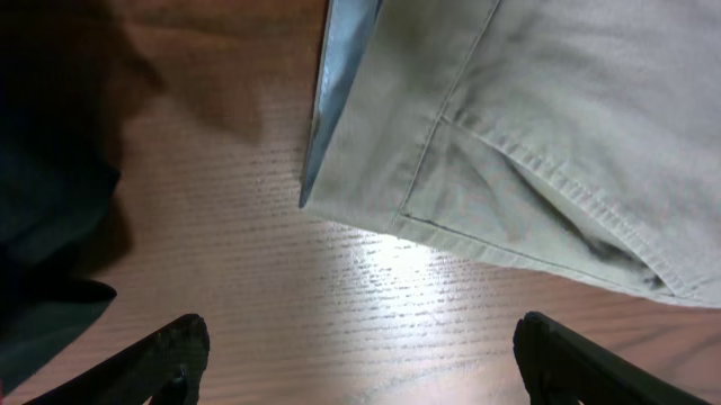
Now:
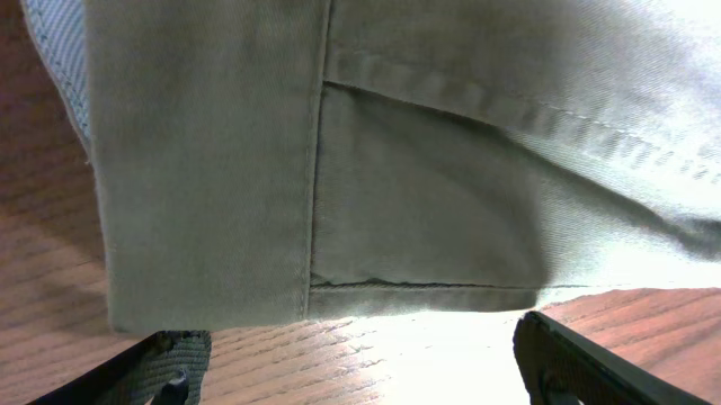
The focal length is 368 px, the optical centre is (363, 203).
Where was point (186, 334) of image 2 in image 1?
on the gripper
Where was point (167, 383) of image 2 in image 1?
on the gripper
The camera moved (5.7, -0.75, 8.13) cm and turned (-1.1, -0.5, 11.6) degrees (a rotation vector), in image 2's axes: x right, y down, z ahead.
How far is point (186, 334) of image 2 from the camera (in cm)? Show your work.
In image 1: it moves with the camera, so can't triangulate
Depth: about 8.4 cm
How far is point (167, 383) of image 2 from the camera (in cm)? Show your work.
In image 1: it moves with the camera, so can't triangulate
Depth: about 7.7 cm
